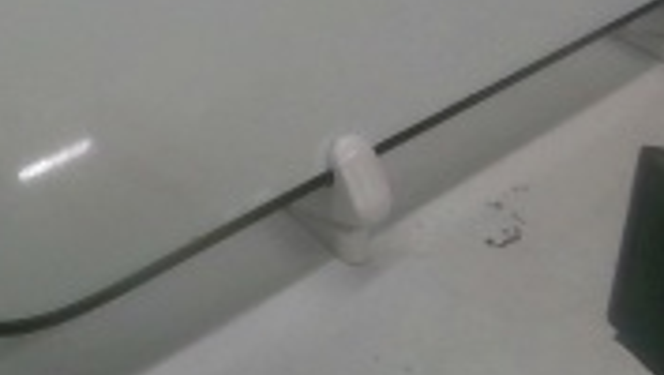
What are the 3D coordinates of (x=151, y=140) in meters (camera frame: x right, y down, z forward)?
(-0.040, -0.010, 0.180)

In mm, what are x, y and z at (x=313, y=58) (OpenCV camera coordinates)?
(-5, -33, 210)

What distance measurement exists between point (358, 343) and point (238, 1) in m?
0.09

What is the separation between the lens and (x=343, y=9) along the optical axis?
0.22 metres

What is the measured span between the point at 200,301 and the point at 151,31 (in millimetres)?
71

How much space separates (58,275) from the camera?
6.53 inches

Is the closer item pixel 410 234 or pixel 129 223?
pixel 129 223

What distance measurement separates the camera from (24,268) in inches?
6.34

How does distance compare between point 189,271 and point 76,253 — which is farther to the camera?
point 189,271

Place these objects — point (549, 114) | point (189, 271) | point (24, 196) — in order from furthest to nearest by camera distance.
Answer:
point (549, 114) > point (189, 271) > point (24, 196)

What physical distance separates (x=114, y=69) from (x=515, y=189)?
135mm

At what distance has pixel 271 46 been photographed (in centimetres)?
20.1

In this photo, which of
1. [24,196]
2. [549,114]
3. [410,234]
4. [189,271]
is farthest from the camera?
[549,114]

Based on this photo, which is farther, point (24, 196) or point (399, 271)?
point (399, 271)

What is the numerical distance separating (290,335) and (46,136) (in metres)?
0.08

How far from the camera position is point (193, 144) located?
187 mm

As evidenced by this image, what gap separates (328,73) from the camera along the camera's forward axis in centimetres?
21.2

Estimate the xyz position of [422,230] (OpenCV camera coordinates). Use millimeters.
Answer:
(24, 12, 242)

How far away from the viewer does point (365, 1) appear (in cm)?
22.1

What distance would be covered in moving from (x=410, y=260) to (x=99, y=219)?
9.3 centimetres

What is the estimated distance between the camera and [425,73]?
0.23 meters

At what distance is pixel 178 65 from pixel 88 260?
4.9cm

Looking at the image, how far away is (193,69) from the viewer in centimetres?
18.7
